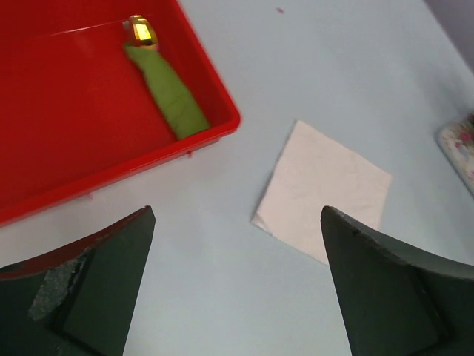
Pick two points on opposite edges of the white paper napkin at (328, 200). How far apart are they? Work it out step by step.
True span ≈ 20.0 cm
Edge pixels: (274, 171), (378, 227)
Span in the image = sqrt((378 - 274)^2 + (227 - 171)^2) = 118 px
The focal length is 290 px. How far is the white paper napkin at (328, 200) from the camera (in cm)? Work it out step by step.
Distance from the camera = focal length * true span / span in the image = 290 * 20.0 / 118 = 49.2 cm
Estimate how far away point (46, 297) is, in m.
0.07
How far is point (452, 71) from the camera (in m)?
0.64
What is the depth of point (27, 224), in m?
0.36
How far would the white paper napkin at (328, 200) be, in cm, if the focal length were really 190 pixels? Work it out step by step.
Distance from the camera = focal length * true span / span in the image = 190 * 20.0 / 118 = 32.2 cm
